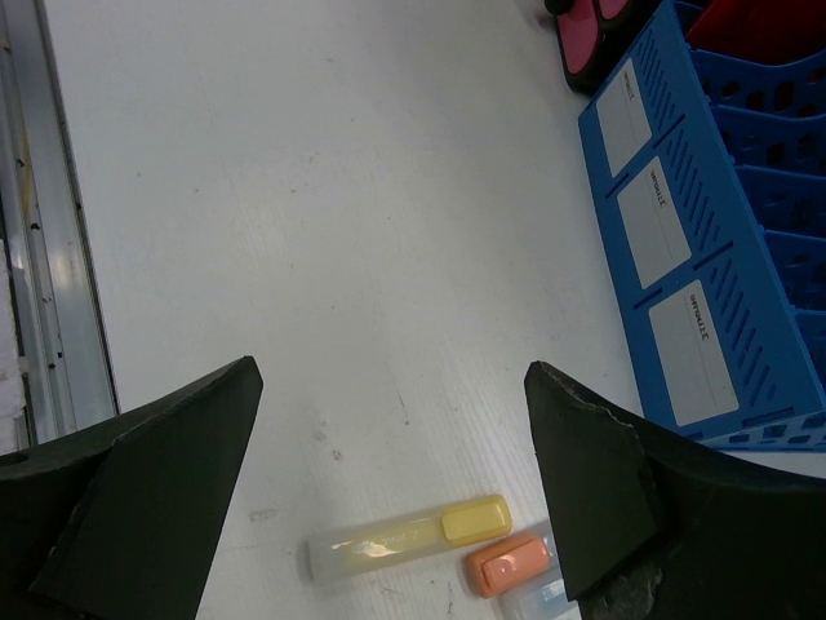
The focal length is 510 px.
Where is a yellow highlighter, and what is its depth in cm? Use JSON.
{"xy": [349, 552], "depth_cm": 27.8}
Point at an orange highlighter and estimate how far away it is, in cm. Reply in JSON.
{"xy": [518, 558], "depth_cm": 28.4}
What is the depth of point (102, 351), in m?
0.289
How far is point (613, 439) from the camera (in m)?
0.089
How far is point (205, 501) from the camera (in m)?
0.113
